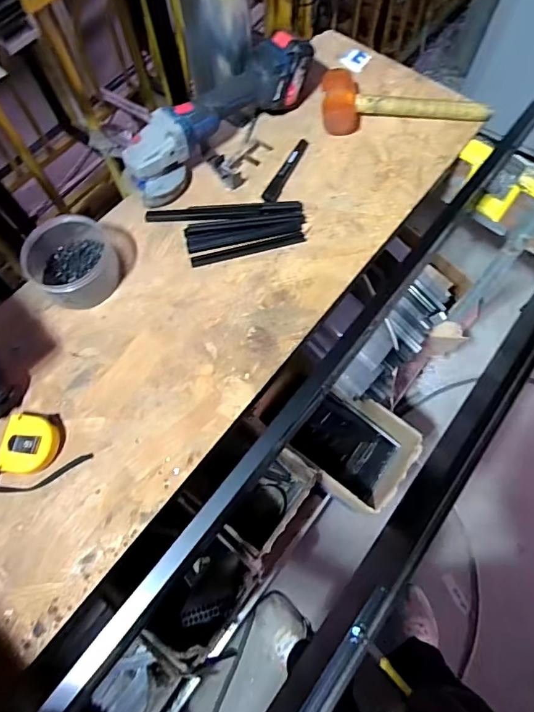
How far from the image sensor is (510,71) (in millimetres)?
1383

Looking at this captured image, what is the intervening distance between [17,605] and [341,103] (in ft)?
2.706

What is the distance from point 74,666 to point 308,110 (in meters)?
0.834

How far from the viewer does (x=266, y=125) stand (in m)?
0.787

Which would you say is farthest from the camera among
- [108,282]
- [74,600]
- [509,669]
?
[509,669]

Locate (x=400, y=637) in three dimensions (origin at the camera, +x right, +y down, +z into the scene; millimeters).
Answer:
(329, 678, 1304)

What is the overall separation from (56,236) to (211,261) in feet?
0.770

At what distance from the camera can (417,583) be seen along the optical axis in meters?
1.426

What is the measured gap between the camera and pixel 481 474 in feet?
4.880

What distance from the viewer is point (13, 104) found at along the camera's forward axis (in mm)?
1418

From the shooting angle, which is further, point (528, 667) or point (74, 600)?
point (528, 667)

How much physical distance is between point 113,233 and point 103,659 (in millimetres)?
519

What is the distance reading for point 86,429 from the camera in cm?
63.6

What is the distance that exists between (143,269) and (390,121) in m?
0.504

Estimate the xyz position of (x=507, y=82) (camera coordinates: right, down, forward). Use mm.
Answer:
(772, -882, 1406)

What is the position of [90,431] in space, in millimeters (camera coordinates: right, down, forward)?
(-227, 90, 635)

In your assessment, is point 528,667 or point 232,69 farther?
point 528,667

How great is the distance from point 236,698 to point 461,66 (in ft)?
8.043

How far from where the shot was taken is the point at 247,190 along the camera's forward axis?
0.750m

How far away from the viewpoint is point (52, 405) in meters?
0.658

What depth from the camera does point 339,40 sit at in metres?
0.836

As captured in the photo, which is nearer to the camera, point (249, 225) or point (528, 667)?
point (249, 225)

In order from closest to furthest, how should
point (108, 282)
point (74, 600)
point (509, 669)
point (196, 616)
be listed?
point (74, 600) → point (108, 282) → point (196, 616) → point (509, 669)
